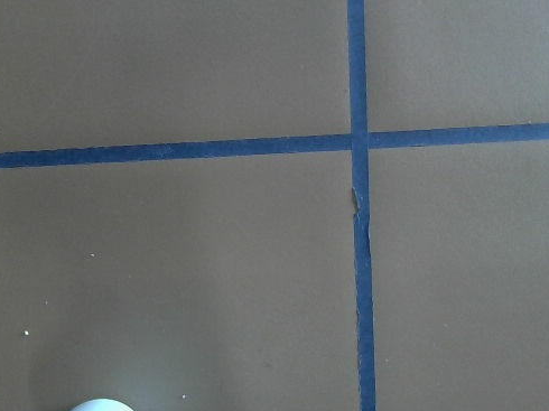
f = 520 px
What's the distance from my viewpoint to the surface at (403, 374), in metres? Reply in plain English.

The camera is separated from the surface at (403, 374) by 0.336 m.

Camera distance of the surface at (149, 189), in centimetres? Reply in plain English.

Measured from the camera, the surface at (149, 189) is 31.9 cm away.

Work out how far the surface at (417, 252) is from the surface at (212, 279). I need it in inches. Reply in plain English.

Measured point to point, the surface at (417, 252) and the surface at (212, 279) are 5.1 in apart.

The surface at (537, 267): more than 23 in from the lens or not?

no

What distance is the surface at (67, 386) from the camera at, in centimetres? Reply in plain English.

From where the picture was taken, the surface at (67, 386) is about 33.1 cm away.

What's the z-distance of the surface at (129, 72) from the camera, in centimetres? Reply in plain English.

The surface at (129, 72) sits 31.1 cm from the camera.

